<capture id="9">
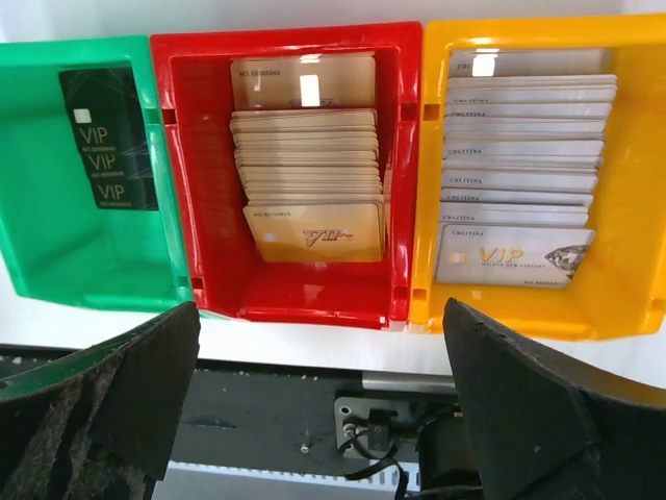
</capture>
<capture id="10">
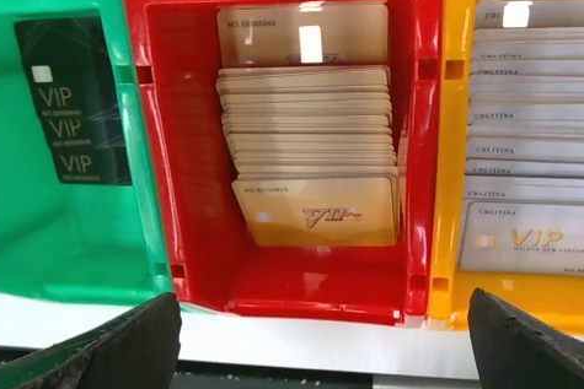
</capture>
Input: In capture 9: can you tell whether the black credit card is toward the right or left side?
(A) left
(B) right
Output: (A) left
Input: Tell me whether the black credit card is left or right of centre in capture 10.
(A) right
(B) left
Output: (B) left
